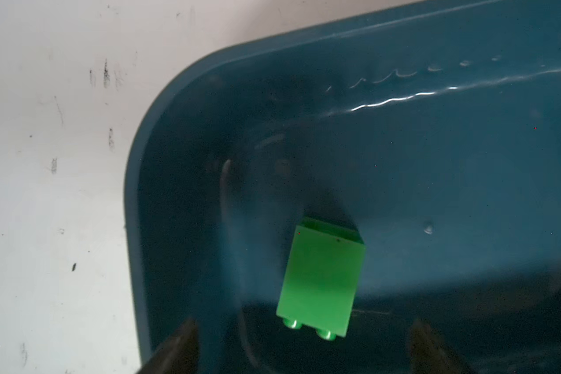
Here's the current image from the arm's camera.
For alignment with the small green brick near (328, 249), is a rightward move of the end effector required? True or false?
True.
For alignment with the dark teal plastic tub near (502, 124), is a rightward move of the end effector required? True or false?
True.
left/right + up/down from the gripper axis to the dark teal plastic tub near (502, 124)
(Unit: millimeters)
Right 107 millimeters and up 35 millimeters.
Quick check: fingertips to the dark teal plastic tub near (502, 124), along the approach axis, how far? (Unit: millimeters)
85 millimeters.
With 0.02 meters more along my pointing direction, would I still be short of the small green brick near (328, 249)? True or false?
True.
